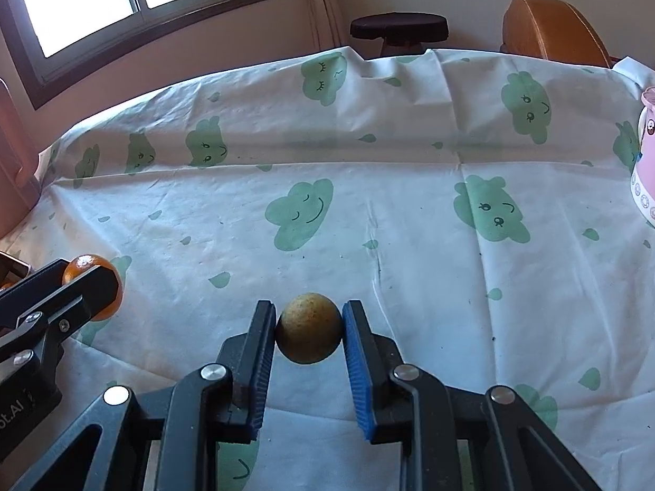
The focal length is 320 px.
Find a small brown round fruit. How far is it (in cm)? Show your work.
Position in the image: (309, 330)
Endpoints: (284, 309), (335, 349)
Size in the image = √((335 − 284)² + (349 − 309)²) = 65 px
True size ≈ 2.3 cm
Depth = focal length × true size ÷ size in the image = 320 × 2.3 ÷ 65 = 11.3 cm
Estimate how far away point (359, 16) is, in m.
1.967
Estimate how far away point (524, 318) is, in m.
0.123
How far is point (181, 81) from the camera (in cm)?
129.0
